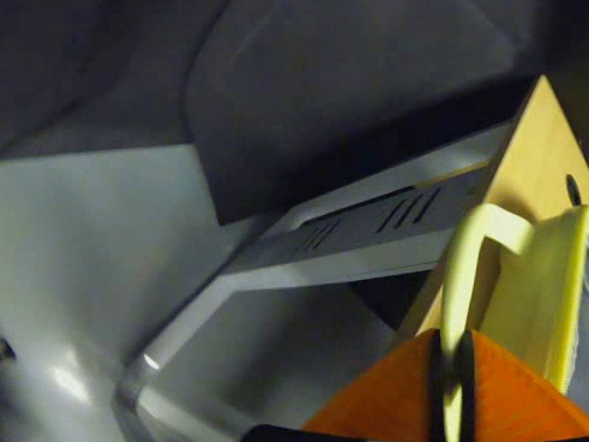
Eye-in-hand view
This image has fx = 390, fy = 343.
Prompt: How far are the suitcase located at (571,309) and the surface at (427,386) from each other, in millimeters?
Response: 100 millimeters

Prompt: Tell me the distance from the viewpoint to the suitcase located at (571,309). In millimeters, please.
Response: 143 millimeters

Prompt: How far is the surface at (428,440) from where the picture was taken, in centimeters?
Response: 7.6 centimeters

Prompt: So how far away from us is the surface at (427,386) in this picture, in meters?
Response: 0.101 meters

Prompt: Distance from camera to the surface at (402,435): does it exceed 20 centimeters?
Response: No

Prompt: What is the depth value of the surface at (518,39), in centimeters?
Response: 34.3 centimeters

